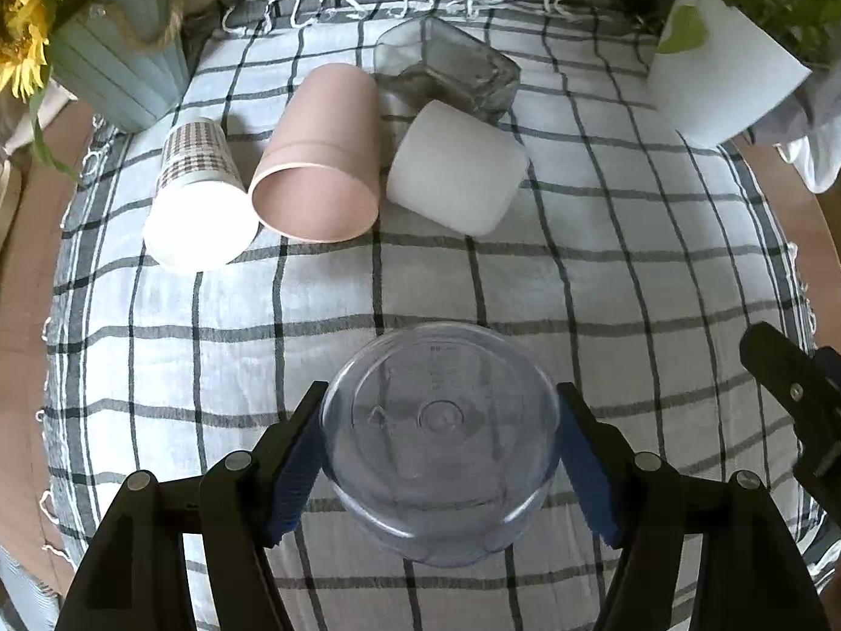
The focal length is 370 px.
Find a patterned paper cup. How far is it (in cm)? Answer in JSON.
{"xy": [202, 220], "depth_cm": 18.4}
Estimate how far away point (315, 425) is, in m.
0.093
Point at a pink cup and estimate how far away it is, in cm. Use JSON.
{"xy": [313, 141], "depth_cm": 17.0}
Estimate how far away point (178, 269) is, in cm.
19.9
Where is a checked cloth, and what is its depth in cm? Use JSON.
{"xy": [636, 251], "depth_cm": 24.6}
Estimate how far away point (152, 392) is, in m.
0.186
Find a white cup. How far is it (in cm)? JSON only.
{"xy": [458, 171], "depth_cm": 18.8}
